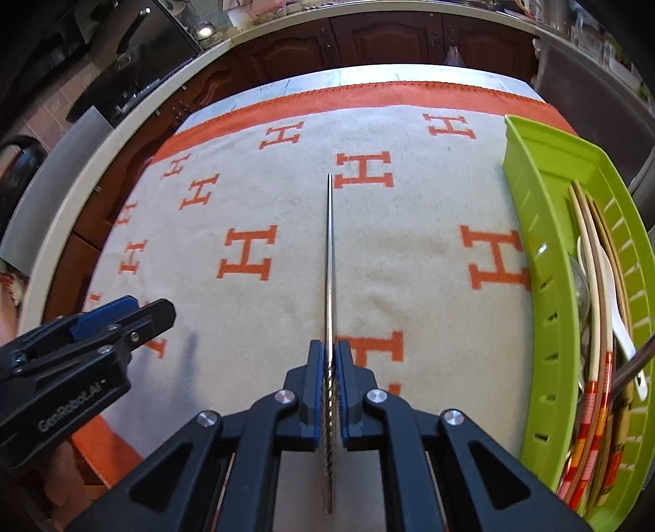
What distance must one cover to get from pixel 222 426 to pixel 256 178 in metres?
0.209

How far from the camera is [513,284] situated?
12.3 cm

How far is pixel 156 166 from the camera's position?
1.024ft

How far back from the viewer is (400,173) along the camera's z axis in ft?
0.573

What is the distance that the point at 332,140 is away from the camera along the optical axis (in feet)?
0.691

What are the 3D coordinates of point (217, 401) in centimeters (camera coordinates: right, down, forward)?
(-7.3, 7.8, 13.9)

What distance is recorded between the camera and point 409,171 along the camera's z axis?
174 millimetres

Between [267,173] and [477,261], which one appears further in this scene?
[267,173]

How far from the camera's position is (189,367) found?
15.3cm

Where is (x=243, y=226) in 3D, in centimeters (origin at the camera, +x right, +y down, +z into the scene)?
(-6.8, -4.5, 19.1)

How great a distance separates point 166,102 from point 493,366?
0.731 metres

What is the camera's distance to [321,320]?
144 millimetres

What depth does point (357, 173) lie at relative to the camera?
0.607 feet

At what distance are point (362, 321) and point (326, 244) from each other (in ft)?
0.188

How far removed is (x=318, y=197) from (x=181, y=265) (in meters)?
0.133

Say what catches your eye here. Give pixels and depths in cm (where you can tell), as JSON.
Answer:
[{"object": "single metal chopstick", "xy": [330, 262], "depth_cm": 15.7}, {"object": "cloth", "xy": [285, 212], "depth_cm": 18.5}, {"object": "white spoon", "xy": [614, 295]}, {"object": "green tray", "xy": [531, 262], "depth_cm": 11.9}]

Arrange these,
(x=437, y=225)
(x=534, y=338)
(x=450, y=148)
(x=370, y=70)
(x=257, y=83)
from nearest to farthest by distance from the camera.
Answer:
(x=534, y=338) → (x=437, y=225) → (x=450, y=148) → (x=370, y=70) → (x=257, y=83)

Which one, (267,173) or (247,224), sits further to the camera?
(267,173)
